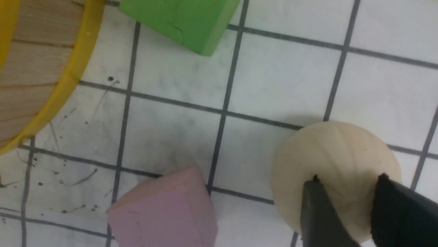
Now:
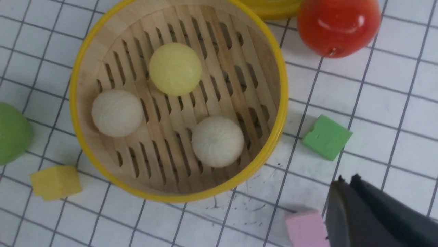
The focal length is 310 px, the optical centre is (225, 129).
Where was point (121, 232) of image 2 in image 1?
out of view
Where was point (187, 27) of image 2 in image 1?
out of view
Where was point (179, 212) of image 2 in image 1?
out of view
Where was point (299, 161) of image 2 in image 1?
[153, 66]
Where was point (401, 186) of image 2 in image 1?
[371, 92]
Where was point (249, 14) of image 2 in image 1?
out of view
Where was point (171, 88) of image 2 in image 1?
out of view
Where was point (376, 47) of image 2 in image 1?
out of view
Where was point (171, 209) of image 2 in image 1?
out of view
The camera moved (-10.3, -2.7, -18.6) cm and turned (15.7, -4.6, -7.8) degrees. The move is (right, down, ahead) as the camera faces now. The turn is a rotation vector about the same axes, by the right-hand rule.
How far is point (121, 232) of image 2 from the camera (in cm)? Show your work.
In image 1: out of view, so can't triangulate
Depth ≈ 36.9 cm
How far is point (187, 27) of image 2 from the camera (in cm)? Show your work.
In image 1: out of view, so can't triangulate
Depth ≈ 35.1 cm
